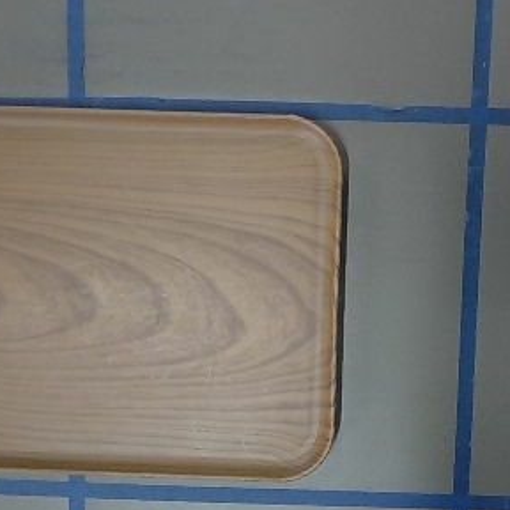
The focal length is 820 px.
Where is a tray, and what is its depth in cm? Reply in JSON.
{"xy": [78, 289], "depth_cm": 50.7}
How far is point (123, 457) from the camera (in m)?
0.518
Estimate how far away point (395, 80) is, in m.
0.494
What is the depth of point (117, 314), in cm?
50.8
